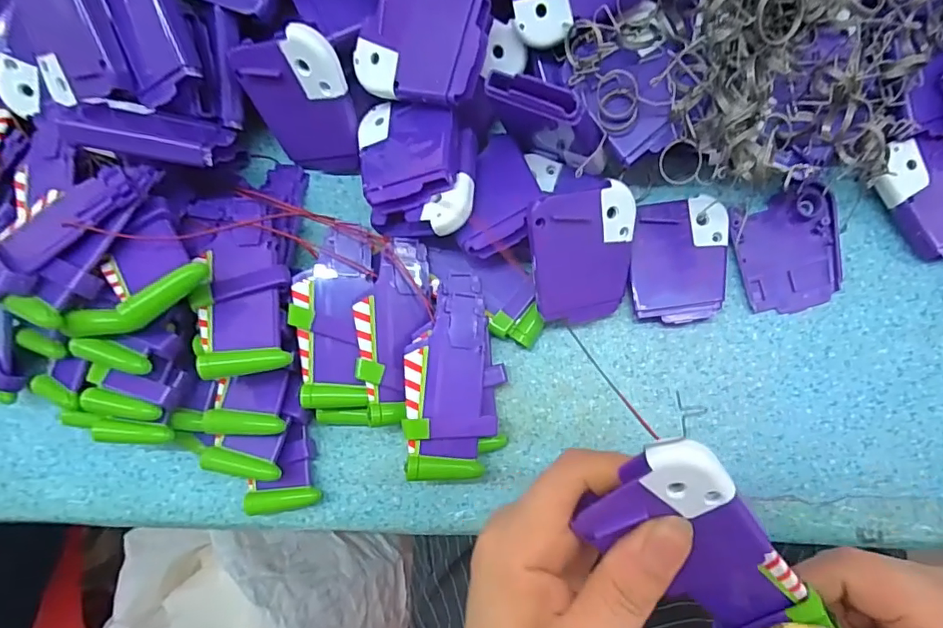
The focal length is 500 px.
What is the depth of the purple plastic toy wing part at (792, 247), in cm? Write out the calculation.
Edge pixels: (792, 185), (792, 313)
True span ≈ 6.5 cm
Span in the image = 313 - 185 = 128 px
Depth = focal length · true span / span in the image = 500 · 6.5 / 128 = 25.4 cm
